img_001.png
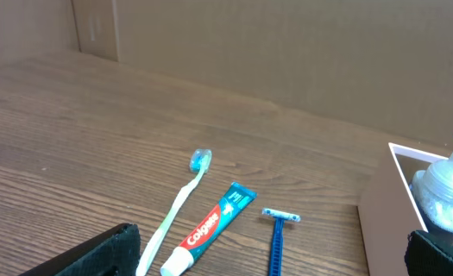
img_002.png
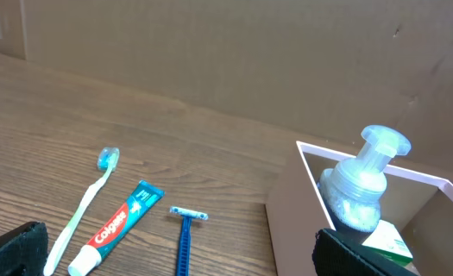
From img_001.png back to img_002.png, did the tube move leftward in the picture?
yes
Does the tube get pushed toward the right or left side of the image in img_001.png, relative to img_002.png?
right
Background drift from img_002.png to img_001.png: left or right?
right
